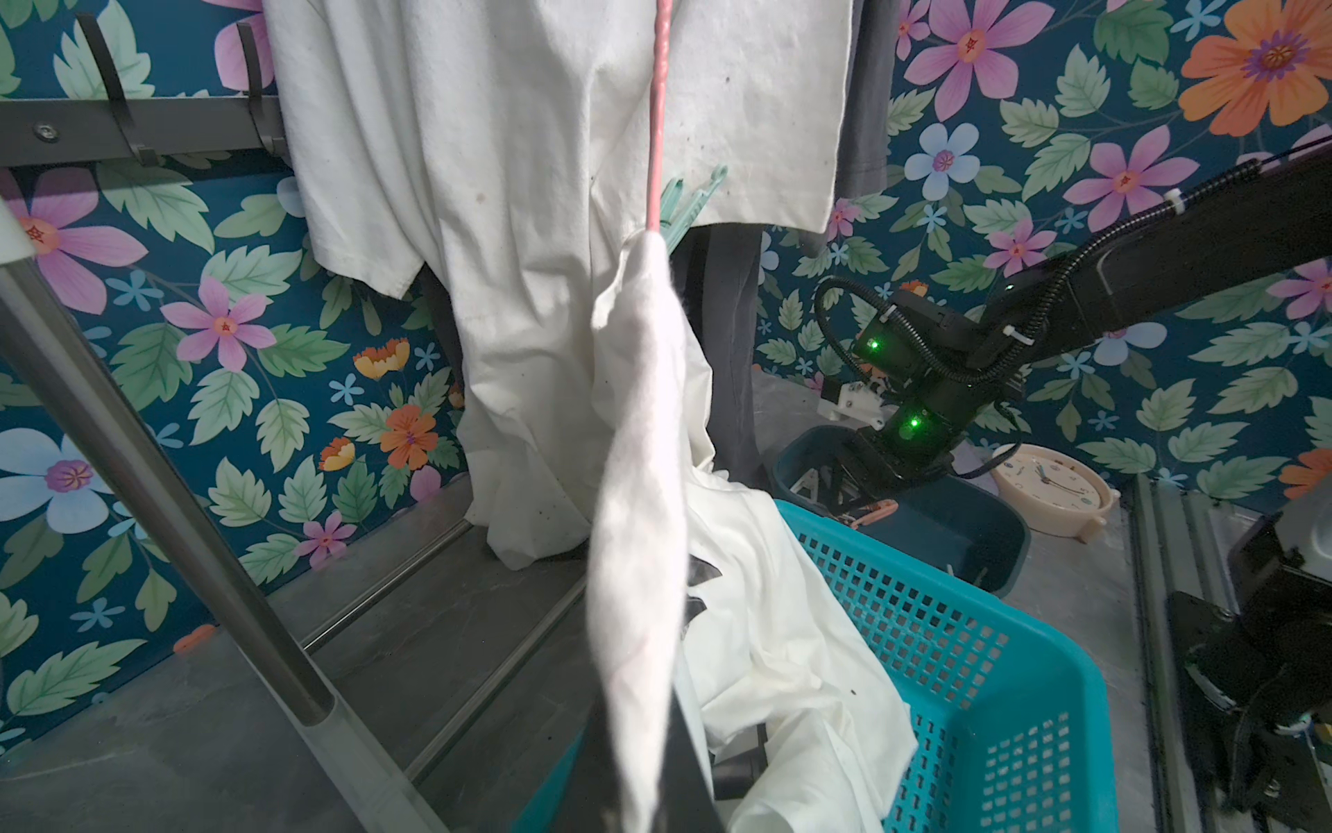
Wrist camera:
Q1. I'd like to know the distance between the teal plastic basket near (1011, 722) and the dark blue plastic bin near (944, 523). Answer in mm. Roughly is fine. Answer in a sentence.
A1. The straight-line distance between the teal plastic basket near (1011, 722) and the dark blue plastic bin near (944, 523) is 250 mm.

